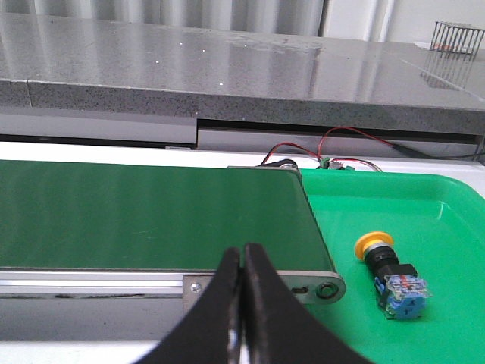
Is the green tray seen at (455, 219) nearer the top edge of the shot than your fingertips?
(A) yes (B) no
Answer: (A) yes
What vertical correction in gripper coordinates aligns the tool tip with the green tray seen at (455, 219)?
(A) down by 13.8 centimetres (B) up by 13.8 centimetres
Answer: (A) down by 13.8 centimetres
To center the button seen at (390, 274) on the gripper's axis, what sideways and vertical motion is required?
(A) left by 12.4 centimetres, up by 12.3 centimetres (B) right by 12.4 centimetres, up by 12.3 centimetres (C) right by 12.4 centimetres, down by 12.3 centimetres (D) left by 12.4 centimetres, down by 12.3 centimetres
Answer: (C) right by 12.4 centimetres, down by 12.3 centimetres
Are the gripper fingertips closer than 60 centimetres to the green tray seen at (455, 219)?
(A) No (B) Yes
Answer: (B) Yes
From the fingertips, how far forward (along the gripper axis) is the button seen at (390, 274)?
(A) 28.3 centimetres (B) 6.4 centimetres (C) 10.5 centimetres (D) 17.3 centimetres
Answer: (D) 17.3 centimetres
